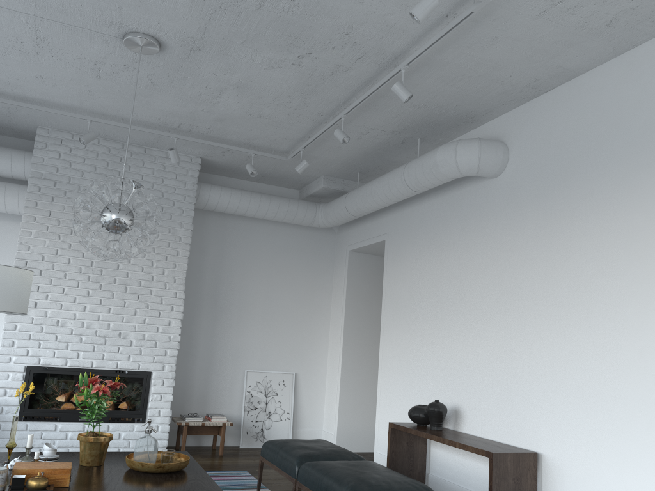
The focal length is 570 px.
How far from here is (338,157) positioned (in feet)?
19.9

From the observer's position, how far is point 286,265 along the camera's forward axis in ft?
23.8

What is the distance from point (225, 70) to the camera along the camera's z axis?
14.1ft

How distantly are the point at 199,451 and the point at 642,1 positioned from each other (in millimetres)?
5685

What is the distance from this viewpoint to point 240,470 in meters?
5.37

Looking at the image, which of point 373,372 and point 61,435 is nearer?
point 61,435

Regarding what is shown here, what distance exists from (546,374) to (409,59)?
7.73 ft

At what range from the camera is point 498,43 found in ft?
12.0

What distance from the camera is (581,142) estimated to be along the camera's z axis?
3903 mm

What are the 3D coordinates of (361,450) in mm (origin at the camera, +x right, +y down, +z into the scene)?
(415, 2488, 6884)

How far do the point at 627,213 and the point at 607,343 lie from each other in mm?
809

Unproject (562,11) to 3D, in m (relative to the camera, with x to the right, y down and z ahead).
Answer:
(1.36, -1.36, 3.29)

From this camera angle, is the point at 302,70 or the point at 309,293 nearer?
the point at 302,70

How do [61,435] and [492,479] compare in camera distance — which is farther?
[61,435]

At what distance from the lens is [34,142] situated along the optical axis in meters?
6.26

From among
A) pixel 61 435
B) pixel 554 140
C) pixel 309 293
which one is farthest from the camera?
pixel 309 293

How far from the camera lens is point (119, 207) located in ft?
11.6

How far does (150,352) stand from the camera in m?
5.88

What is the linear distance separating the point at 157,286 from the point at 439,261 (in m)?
2.94

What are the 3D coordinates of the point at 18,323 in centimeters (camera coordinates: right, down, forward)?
(-297, 75, 545)

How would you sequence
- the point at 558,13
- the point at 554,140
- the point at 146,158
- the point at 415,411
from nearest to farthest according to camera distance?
the point at 558,13
the point at 554,140
the point at 415,411
the point at 146,158

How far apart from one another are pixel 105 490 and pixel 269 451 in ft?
5.47

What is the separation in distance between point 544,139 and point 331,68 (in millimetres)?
1670
